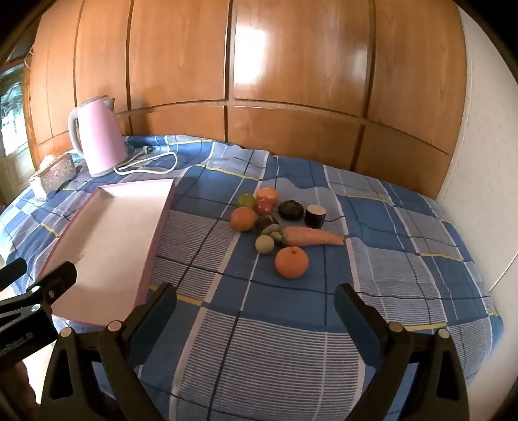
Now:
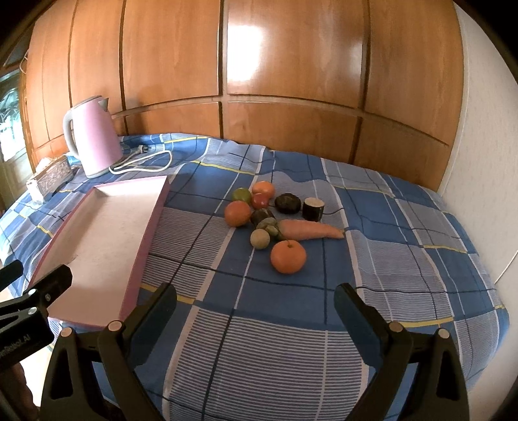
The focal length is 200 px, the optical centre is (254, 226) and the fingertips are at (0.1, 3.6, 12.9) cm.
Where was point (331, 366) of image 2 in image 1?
[330, 365]
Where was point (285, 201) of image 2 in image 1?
[288, 208]
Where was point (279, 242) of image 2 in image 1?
[284, 248]
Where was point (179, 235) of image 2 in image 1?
[186, 238]
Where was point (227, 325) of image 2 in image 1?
[234, 326]
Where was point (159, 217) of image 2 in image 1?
[165, 220]
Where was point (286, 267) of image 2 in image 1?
[289, 272]
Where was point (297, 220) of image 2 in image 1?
[300, 227]
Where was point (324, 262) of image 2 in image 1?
[325, 267]
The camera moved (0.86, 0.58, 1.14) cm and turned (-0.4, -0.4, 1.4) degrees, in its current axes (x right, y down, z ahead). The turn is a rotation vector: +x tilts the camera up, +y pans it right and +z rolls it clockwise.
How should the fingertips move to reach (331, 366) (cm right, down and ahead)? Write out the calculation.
Same point in image 1: (330, 365)
Lens distortion: too large to triangulate
Depth by eye: about 13.6 cm
Right of the camera: about 6.8 cm
Down from the camera: about 12.5 cm
Offset = (right, down, depth) - fingertips = (6.8, 12.5, 13.6) - (0.1, 3.6, 12.9) = (6.7, 8.9, 0.7) cm
Would the fingertips close on that exact spot? no
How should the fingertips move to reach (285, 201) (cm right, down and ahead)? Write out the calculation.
Same point in image 1: (288, 208)
Lens distortion: small
Without the rotation = (288, 208) rotated by (0.4, 0.4, -1.4) degrees = (289, 206)
Disparity in y = 206 - 201 = 5 px, too small to triangulate
Depth by eye: about 31.4 cm
Right of the camera = (x - centre x) * depth / focal length = (285 - 254) * 31.4 / 200 = 4.9 cm
Down from the camera = (y - centre y) * depth / focal length = (201 - 226) * 31.4 / 200 = -3.9 cm
Offset = (right, down, depth) - fingertips = (4.9, -3.9, 31.4) - (0.1, 3.6, 12.9) = (4.8, -7.5, 18.5) cm
Would the fingertips close on that exact spot? no
